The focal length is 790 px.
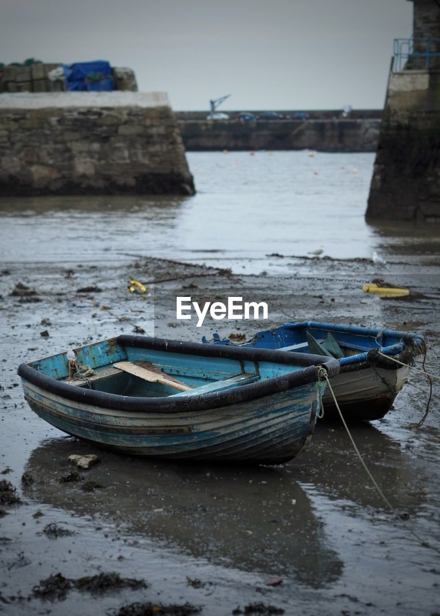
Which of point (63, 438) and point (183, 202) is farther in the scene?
point (183, 202)

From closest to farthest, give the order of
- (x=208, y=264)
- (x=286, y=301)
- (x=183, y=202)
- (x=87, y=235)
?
(x=286, y=301)
(x=208, y=264)
(x=87, y=235)
(x=183, y=202)

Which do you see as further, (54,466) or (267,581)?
(54,466)

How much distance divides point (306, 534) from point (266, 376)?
1.48 meters

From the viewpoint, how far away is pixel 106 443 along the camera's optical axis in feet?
19.1

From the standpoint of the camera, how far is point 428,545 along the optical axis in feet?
14.8

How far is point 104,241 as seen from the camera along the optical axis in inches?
678

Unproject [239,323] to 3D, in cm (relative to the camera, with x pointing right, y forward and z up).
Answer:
(23, 952, -19)

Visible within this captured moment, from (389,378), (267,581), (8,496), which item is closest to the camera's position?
(267,581)

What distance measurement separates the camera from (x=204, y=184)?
3866cm

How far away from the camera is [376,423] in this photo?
21.3 ft

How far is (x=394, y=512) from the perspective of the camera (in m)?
4.86

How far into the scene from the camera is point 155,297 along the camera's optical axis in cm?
1106

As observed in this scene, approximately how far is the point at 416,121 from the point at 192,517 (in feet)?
47.3

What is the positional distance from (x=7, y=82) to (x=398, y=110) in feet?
48.5

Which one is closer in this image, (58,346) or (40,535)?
(40,535)

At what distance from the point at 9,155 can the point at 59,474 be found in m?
21.4

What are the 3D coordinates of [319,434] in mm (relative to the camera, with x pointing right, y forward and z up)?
(785, 6238, -997)

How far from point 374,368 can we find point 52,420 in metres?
2.51

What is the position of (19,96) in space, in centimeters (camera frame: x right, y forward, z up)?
(-650, 2566, 684)

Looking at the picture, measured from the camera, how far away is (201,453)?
5.46 meters

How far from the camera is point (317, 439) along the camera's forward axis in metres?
6.14

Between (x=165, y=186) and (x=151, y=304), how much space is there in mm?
16037
